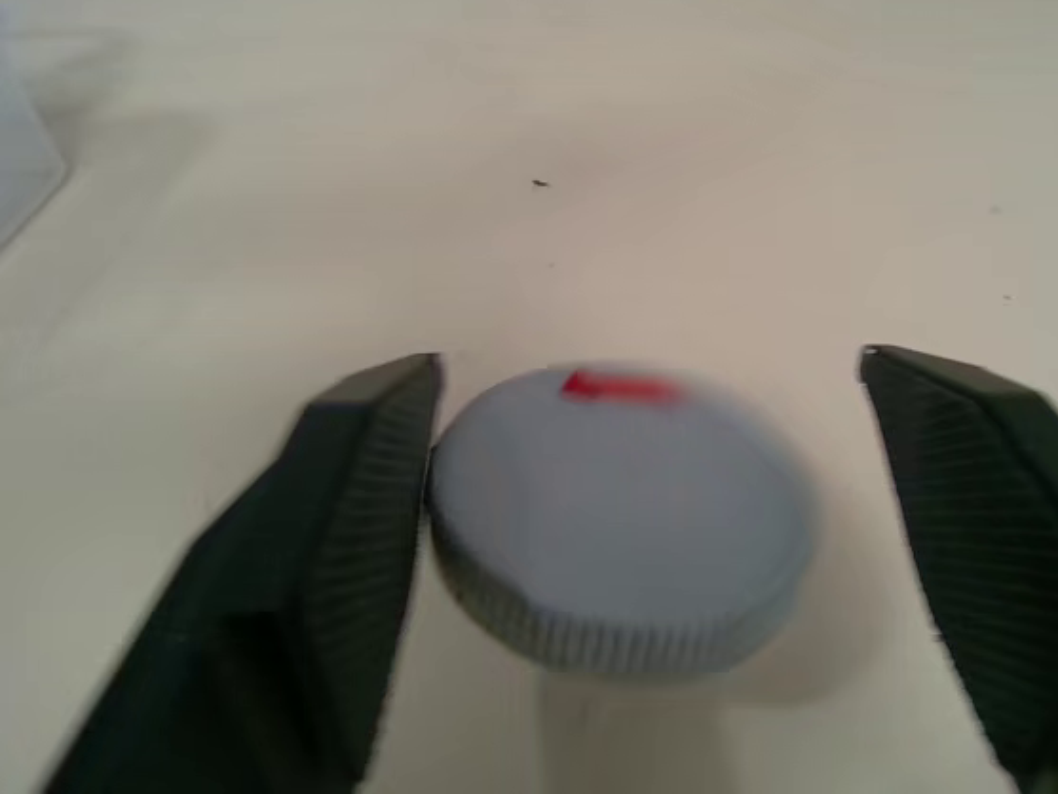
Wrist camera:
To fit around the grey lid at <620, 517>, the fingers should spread 4.4 centimetres.
